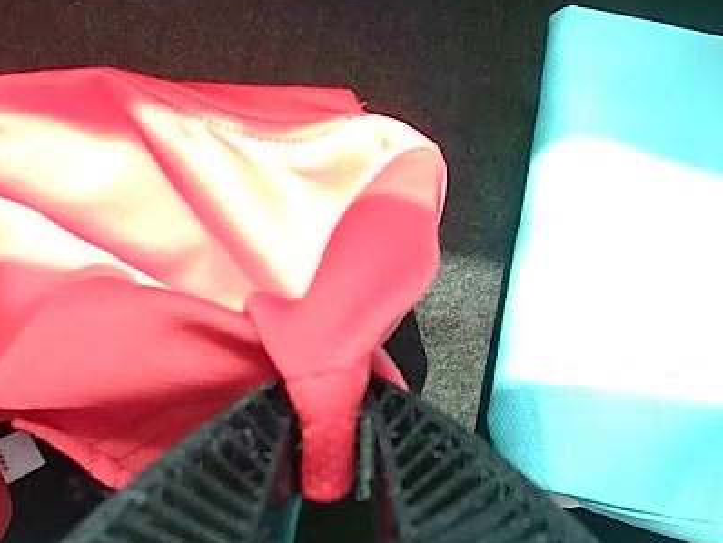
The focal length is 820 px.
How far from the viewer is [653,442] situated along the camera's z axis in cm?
23.5

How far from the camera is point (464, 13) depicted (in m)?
0.312

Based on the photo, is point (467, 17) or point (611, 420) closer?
point (611, 420)

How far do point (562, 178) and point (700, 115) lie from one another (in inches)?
1.94

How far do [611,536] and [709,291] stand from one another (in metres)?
0.104

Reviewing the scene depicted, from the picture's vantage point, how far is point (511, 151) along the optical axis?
30.8 centimetres

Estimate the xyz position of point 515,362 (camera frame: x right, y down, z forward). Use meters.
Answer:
(0.045, 0.027, 0.244)

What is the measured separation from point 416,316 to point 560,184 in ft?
0.258

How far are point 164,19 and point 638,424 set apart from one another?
0.720 ft

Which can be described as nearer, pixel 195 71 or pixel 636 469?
pixel 636 469

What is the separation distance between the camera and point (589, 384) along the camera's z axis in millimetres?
238

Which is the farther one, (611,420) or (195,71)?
(195,71)

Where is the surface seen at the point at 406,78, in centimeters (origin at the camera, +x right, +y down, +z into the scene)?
(1.7, -7.3, 31.0)

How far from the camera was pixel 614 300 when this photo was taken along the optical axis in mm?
244

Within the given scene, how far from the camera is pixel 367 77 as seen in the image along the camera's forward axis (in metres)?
0.310

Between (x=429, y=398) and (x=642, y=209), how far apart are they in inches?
4.04

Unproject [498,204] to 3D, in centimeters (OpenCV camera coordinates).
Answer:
(5.1, -2.5, 30.7)

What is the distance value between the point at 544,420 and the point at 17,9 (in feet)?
0.789

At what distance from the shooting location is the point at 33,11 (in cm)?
30.9

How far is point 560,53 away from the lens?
26.4 centimetres

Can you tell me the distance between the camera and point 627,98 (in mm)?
257
